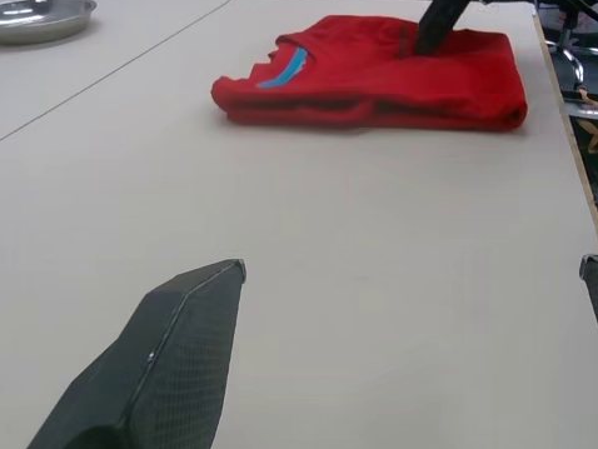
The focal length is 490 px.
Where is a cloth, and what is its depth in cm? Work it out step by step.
Position in the image: (349, 71)
Opposite edges: (253, 69), (518, 75)
Span in pixels = √((518 - 253)² + (75 - 69)²) = 265 px
Physical span ≈ 22.1 cm
Depth = focal length × physical span / span in pixels = 490 × 22.1 / 265 = 40.9 cm
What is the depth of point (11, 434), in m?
0.166
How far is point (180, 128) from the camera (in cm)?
36.3
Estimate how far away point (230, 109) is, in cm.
37.1
